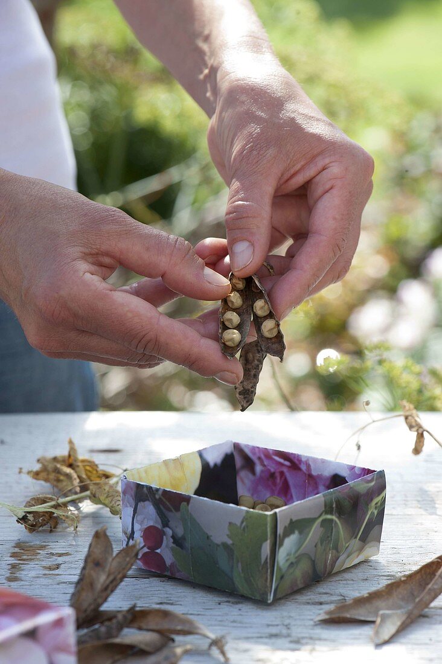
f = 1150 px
measured depth of the dried pea pod at (x=239, y=329) (cm): 55
